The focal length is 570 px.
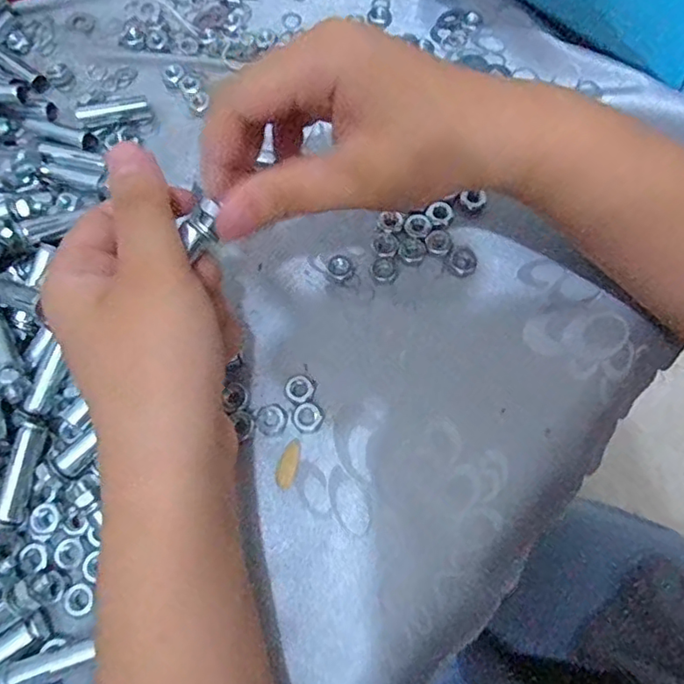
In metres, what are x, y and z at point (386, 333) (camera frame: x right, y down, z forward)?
(0.021, -0.004, 0.272)

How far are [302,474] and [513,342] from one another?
0.115 meters

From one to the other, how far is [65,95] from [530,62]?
271 millimetres

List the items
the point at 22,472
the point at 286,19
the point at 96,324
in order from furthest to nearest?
the point at 286,19 → the point at 22,472 → the point at 96,324

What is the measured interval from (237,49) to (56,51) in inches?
4.41

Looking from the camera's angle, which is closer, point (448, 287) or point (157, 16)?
point (448, 287)

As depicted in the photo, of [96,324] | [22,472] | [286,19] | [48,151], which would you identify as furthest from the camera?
[286,19]

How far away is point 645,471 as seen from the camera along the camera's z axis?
0.974m

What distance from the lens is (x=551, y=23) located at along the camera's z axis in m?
0.324

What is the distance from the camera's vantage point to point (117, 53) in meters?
0.343

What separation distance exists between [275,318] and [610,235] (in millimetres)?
153

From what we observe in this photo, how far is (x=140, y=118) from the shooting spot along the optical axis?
32.5 cm

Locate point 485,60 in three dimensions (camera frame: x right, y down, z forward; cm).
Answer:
(8.4, -16.5, 33.3)

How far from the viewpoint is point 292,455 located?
0.257 m

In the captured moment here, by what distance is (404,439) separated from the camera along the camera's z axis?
0.833 feet

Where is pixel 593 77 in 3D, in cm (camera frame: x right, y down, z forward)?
(13.6, -14.3, 30.8)

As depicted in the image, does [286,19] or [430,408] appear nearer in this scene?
[430,408]

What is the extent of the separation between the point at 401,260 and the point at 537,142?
0.093m

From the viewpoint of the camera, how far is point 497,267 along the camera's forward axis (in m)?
0.284

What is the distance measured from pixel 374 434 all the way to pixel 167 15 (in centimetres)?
28.7

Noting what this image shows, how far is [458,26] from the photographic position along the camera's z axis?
1.109ft

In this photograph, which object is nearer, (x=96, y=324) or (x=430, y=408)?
(x=96, y=324)

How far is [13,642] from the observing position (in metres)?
0.231
